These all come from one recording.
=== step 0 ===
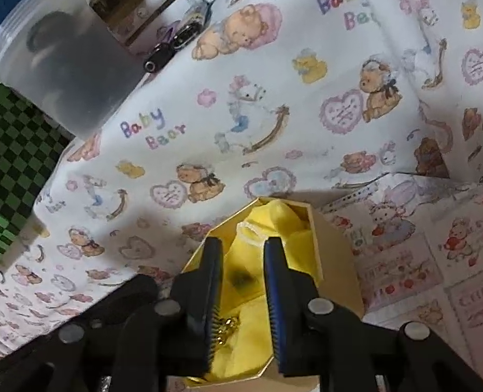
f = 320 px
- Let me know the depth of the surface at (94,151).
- Maybe 191 mm.
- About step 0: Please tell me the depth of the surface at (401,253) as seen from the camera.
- About 164 mm from the camera.
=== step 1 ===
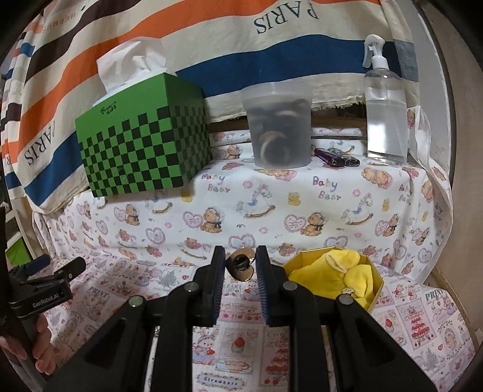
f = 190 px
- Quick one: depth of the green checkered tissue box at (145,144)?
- About 180 mm from the camera.
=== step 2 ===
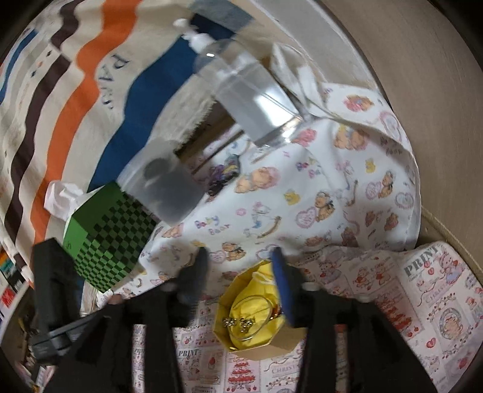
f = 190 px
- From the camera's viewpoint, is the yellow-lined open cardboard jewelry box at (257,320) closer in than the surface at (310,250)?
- Yes.
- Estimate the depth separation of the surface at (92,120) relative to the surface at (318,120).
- Approximately 62 mm.
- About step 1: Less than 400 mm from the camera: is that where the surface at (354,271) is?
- Yes.
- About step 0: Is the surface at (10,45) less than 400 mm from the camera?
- Yes.
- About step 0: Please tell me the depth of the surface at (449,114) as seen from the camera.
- Roughly 142 mm.
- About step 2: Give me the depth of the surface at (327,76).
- The camera is 174 mm from the surface at (327,76).
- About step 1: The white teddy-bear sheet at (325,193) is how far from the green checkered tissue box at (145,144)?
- 212 mm
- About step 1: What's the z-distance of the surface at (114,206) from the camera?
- Looks like 249 mm.
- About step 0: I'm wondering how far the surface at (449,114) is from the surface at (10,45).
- I'd say 273 mm.
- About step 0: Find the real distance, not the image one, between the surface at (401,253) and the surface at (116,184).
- The distance is about 192 mm.
